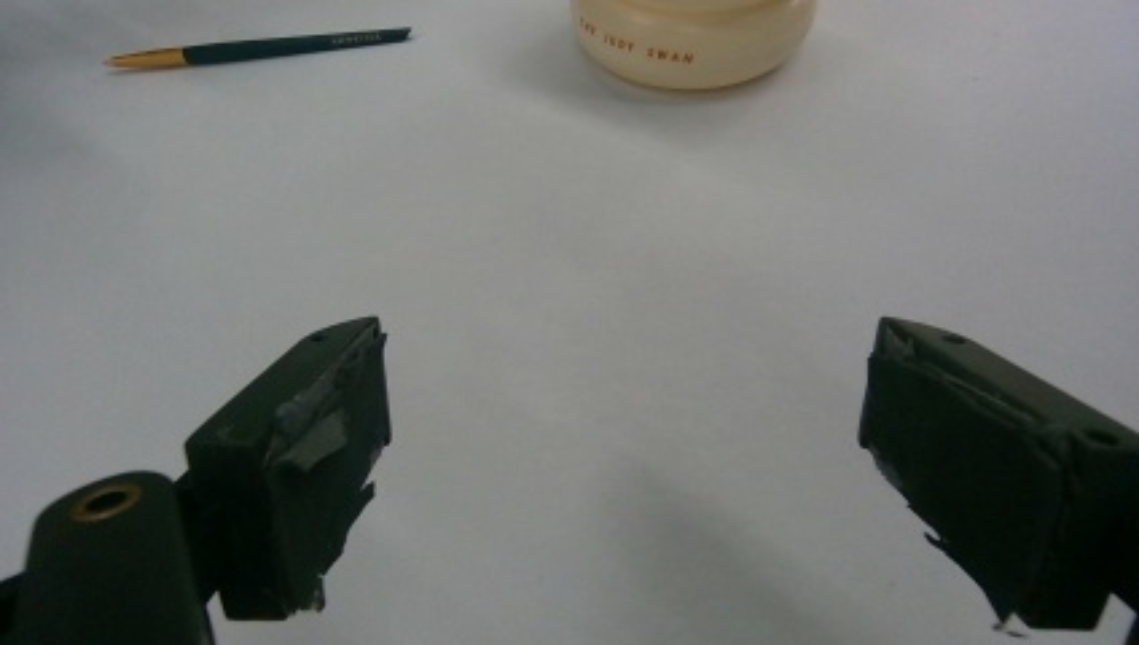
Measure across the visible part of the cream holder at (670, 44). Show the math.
Real span ≈ 8.7 cm
Opposite edges: (581, 44), (799, 44)
Apparent span = 799 − 581 = 218 px
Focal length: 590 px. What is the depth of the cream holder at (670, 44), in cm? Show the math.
Distance = focal length × real span ÷ apparent span = 590 × 8.7 ÷ 218 = 23.5 cm
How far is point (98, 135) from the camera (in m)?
0.252
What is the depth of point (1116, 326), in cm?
16.6
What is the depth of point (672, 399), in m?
0.162
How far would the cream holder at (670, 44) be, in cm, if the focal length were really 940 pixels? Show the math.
Distance = focal length × real span ÷ apparent span = 940 × 8.7 ÷ 218 = 37.5 cm
